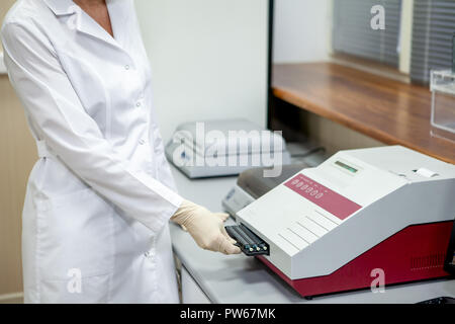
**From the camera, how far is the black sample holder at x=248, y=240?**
185.1 centimetres, roughly.

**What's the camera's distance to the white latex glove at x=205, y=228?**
190.0 centimetres.

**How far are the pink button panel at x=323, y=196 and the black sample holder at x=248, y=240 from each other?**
Just about 17.7 centimetres.

